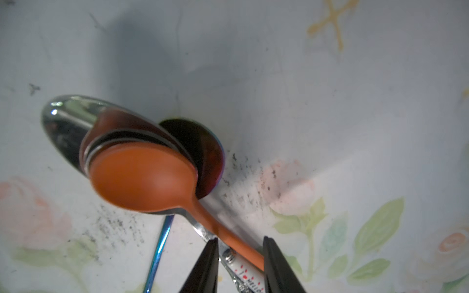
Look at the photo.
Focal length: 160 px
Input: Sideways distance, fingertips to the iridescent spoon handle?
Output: 1.7 in left
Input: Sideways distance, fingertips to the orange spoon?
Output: 1.5 in left
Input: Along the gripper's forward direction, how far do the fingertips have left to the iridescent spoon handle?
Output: ~0.6 in
